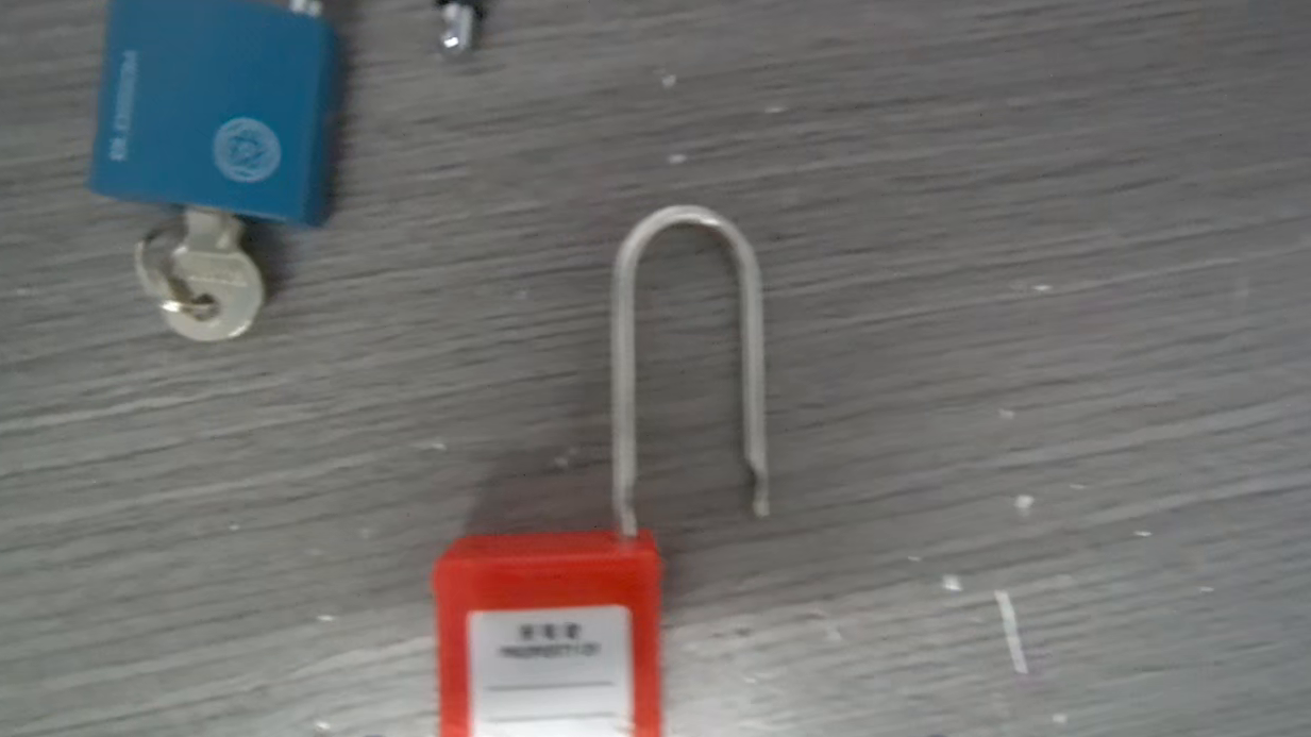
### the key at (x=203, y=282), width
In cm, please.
Roughly 1.8 cm

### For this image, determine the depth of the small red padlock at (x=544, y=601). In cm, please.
Roughly 12.4 cm

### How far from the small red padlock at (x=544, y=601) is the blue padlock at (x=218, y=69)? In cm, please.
Roughly 10.2 cm

